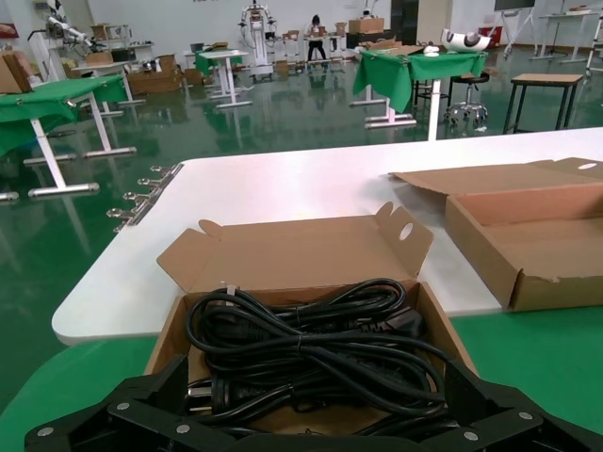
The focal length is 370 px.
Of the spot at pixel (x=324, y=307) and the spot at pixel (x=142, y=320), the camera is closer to the spot at pixel (x=324, y=307).
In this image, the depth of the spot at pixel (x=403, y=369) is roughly 10.6 inches.
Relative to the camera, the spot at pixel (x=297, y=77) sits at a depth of 266.4 inches.
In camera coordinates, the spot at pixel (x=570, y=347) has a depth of 13.0 inches.
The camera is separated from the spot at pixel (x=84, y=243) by 87.1 inches.
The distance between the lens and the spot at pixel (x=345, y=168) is 28.7 inches.
